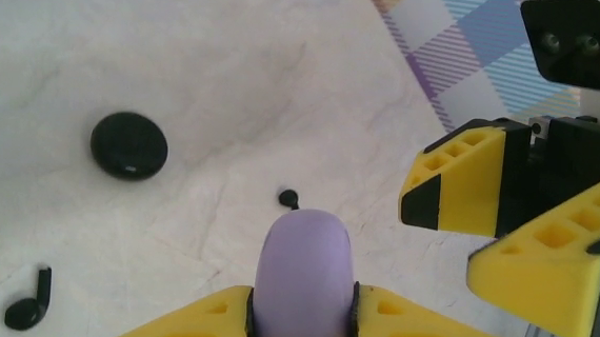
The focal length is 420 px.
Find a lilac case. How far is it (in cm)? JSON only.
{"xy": [304, 293], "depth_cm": 7.4}
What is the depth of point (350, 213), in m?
0.414
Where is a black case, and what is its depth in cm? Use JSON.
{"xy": [128, 144], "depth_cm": 26.7}
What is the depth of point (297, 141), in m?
0.406
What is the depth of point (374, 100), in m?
0.541
